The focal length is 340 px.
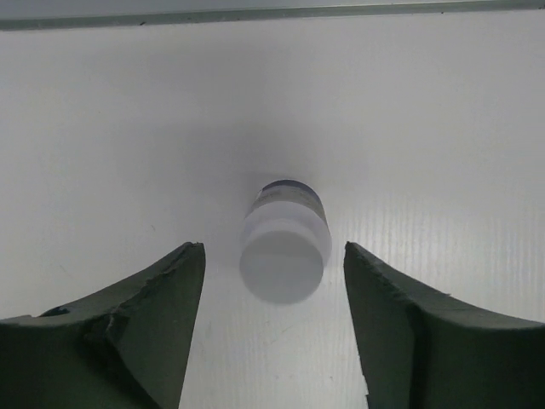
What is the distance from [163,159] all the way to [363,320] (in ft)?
0.607

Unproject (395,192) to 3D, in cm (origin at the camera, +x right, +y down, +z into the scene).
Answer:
(8.6, -1.1, 23.4)

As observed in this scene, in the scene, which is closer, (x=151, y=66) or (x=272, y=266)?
(x=272, y=266)

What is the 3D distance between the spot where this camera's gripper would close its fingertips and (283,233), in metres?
0.009

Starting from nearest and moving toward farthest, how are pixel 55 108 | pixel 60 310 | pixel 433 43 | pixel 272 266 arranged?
pixel 60 310
pixel 272 266
pixel 433 43
pixel 55 108

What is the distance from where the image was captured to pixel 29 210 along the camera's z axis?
25.2 centimetres

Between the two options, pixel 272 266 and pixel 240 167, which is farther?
pixel 240 167

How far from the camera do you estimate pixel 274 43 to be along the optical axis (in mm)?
230

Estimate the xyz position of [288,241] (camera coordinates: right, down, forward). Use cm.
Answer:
(0.7, 1.6, 15.4)

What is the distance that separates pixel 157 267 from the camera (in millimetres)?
108

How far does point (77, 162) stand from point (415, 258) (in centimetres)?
25.6

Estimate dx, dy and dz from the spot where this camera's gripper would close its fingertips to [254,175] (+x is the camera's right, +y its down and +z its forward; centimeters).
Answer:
(-1.3, -4.1, 9.0)

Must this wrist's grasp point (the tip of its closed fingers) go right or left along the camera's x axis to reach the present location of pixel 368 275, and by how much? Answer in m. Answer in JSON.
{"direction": "right", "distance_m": 0.031}

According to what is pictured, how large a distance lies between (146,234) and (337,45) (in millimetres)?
192

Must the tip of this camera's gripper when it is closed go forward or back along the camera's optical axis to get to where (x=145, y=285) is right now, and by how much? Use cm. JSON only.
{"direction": "back", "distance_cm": 5.8}

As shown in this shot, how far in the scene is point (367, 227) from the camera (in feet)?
0.777

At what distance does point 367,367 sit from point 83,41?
0.273 metres

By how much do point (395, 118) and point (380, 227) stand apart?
76 millimetres

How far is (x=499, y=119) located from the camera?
0.738 feet

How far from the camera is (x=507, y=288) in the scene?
235 mm

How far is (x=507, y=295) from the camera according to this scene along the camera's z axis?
0.771ft

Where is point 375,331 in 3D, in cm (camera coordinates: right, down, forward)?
(3.1, 3.7, 10.0)

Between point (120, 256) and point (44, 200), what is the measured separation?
72mm

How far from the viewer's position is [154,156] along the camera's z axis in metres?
0.242

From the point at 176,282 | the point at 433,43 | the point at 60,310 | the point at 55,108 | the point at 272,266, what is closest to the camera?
the point at 60,310

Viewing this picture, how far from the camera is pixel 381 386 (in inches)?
3.71

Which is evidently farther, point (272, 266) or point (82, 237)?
point (82, 237)
